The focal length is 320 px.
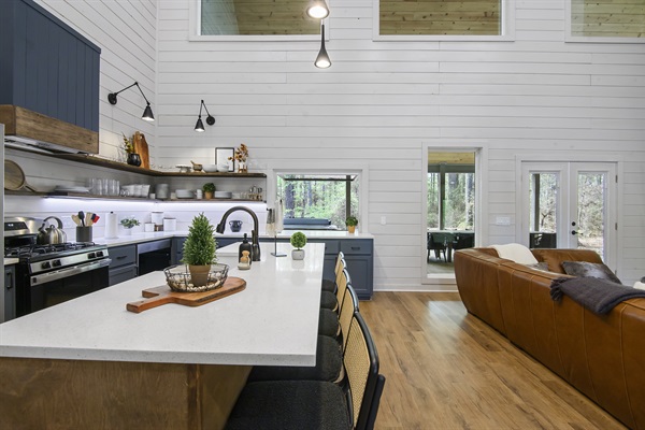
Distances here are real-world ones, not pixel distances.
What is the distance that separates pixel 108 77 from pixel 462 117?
4935mm

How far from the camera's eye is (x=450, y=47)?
4.86 metres

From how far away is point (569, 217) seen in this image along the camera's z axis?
15.8ft

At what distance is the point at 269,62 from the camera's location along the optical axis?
4922 mm

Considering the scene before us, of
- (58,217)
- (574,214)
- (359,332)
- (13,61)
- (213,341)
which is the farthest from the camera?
(574,214)

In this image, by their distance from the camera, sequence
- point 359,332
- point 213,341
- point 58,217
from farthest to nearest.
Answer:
point 58,217, point 359,332, point 213,341

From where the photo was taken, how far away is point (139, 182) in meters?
4.66

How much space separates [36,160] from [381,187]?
4.07m

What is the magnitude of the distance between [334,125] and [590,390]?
4.11m

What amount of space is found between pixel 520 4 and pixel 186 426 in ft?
21.3

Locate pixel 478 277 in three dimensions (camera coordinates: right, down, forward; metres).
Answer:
(1.61, 0.65, 3.25)

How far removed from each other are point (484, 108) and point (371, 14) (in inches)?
88.9

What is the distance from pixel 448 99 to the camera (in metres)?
4.86

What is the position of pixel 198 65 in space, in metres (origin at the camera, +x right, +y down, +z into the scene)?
(-1.95, -2.35, 4.94)

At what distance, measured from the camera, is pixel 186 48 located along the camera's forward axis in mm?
4945

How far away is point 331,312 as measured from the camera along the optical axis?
2088 mm

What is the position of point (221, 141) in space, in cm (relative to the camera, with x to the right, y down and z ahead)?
(-157, -115, 492)

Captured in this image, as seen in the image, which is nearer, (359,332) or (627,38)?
(359,332)

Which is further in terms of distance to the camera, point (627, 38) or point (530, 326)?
point (627, 38)

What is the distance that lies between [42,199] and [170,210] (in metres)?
1.92

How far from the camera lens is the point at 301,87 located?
4.90 m

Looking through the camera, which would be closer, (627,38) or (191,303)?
(191,303)

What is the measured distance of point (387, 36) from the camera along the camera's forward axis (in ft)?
16.0
